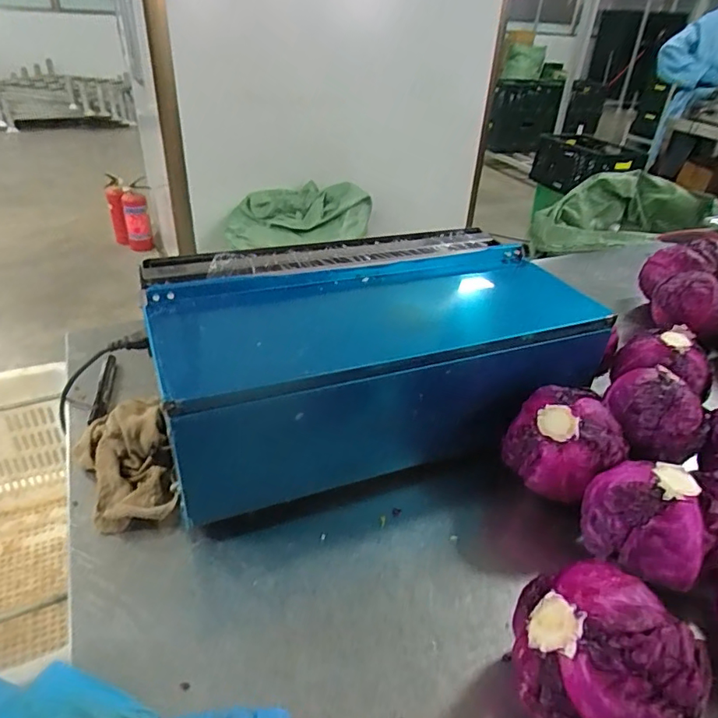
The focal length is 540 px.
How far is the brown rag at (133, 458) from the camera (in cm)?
57.5
